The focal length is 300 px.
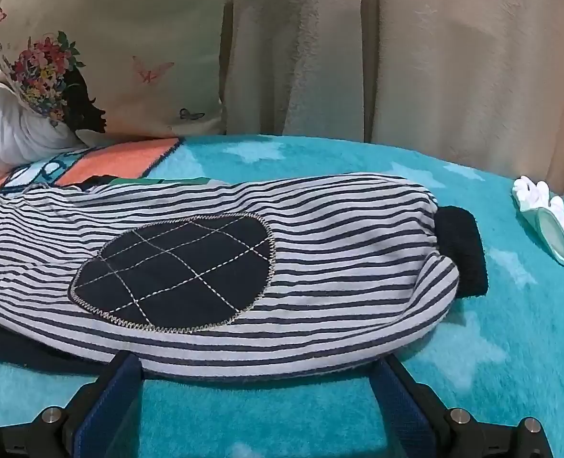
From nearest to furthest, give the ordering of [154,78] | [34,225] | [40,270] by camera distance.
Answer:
[40,270] → [34,225] → [154,78]

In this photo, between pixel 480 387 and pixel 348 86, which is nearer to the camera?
pixel 480 387

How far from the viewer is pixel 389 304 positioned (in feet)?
0.381

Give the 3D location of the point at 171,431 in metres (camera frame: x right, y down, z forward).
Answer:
(-0.039, 0.073, 0.082)

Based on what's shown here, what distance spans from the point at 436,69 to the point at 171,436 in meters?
0.375

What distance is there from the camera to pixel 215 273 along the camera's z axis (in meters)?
0.128

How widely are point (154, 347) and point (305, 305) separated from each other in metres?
0.062

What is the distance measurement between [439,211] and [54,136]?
41.6 centimetres

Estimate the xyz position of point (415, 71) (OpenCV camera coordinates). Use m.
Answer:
(0.148, -0.175, 0.265)

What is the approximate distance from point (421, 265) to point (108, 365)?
5.25 inches

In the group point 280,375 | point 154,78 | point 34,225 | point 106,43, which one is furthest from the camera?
point 154,78

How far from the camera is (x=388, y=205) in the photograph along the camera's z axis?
14.1 cm

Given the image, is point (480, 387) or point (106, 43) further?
point (106, 43)

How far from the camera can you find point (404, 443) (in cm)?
7.0

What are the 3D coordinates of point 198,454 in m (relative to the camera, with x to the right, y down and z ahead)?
(-0.028, 0.078, 0.077)

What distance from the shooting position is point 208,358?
95mm

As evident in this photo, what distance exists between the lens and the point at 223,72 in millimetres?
282

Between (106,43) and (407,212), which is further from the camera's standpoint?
(106,43)

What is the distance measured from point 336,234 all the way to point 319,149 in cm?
16.0

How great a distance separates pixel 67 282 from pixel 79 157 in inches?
9.43

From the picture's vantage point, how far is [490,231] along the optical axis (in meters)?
0.199

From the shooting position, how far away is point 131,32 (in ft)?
0.650

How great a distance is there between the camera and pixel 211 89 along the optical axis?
286mm
